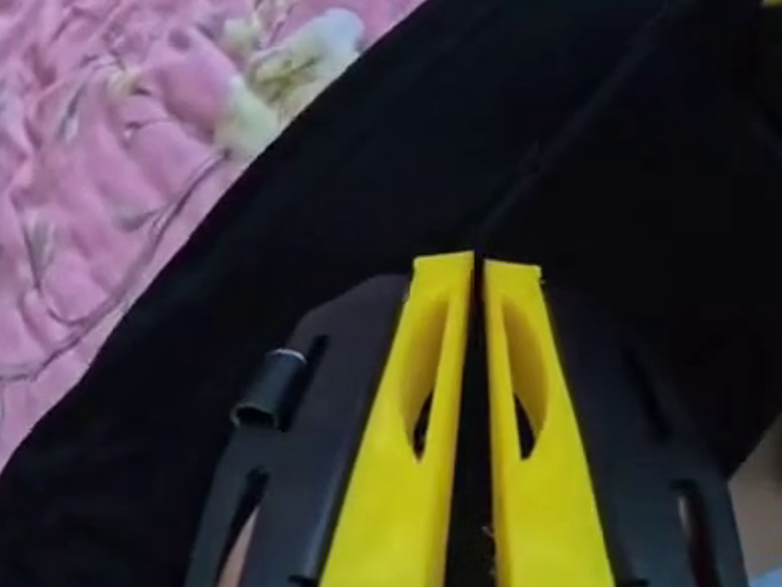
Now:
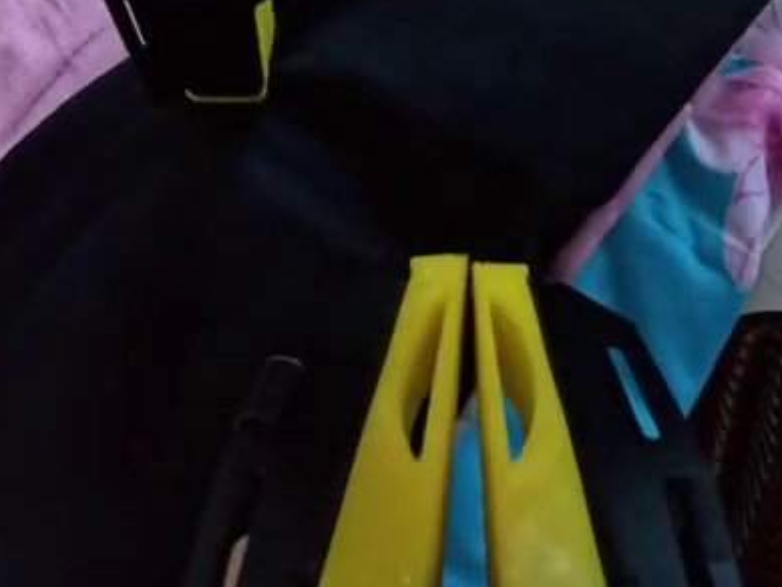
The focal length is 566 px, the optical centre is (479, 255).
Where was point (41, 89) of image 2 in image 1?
out of view
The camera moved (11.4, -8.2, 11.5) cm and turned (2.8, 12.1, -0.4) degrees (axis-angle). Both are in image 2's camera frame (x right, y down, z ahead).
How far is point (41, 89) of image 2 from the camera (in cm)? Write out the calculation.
In image 1: out of view, so can't triangulate
Depth ~ 23.9 cm
